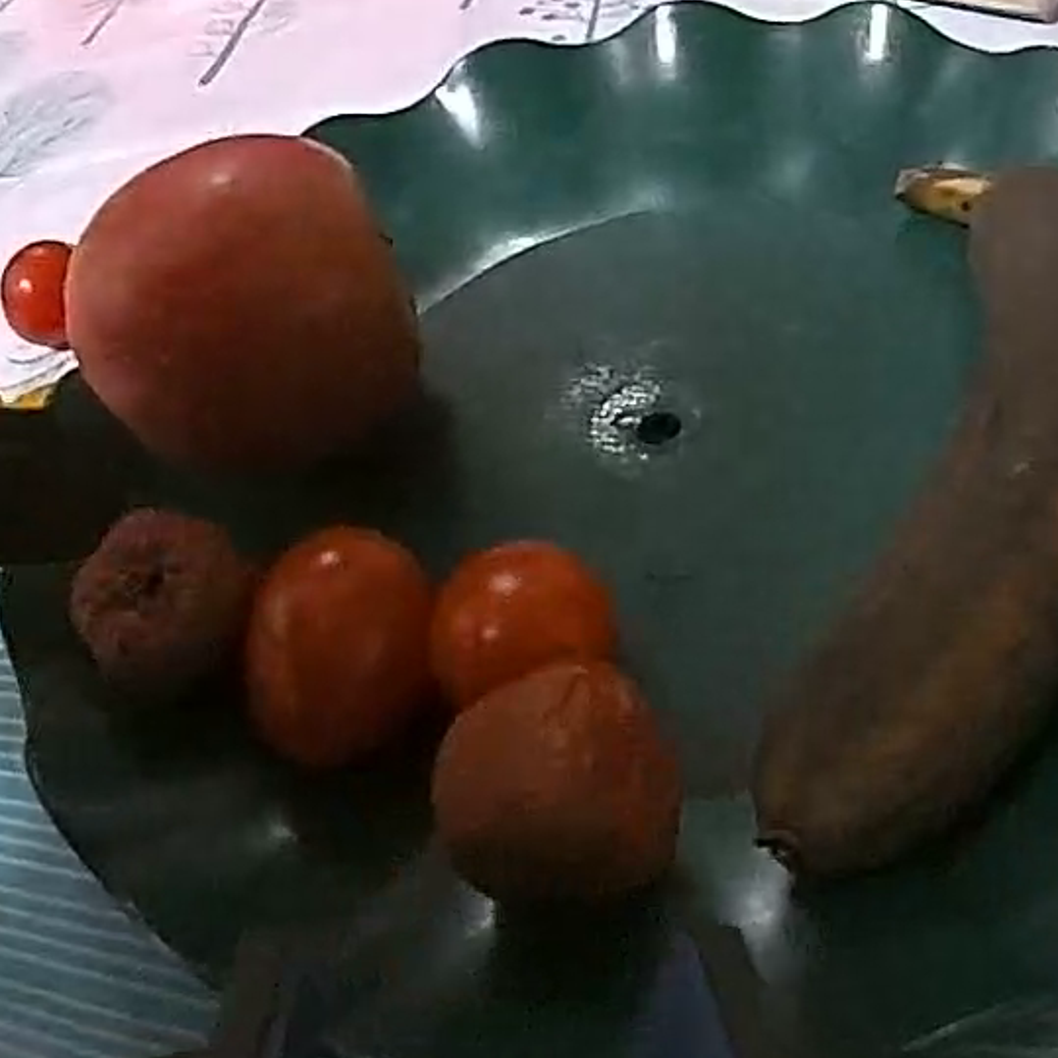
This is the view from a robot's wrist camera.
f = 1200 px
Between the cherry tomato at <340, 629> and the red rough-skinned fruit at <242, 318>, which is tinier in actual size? The cherry tomato
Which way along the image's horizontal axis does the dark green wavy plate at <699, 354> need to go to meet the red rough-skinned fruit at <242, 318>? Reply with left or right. Left
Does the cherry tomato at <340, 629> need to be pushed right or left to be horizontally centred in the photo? Right
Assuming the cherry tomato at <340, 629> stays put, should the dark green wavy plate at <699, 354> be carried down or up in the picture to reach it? Down
